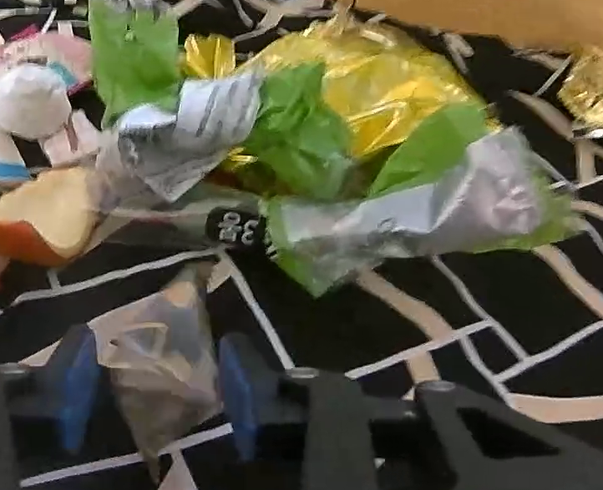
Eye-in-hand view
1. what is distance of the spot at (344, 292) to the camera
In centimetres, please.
22.6 cm.
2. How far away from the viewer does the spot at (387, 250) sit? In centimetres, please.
20.9 cm.
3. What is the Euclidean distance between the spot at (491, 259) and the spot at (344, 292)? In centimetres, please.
7.0 cm.
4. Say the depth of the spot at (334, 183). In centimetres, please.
21.7 cm.
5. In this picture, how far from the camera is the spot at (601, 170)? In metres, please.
0.322 m.
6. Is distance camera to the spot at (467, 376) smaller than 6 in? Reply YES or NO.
NO.
